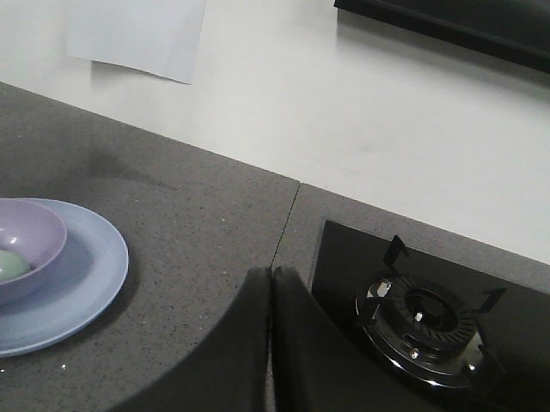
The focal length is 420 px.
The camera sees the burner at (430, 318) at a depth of 509 mm.
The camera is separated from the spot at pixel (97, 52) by 690 mm.
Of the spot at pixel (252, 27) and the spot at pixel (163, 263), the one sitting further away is the spot at pixel (252, 27).
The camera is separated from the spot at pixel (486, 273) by 674 mm.
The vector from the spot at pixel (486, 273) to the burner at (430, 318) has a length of 221 mm.
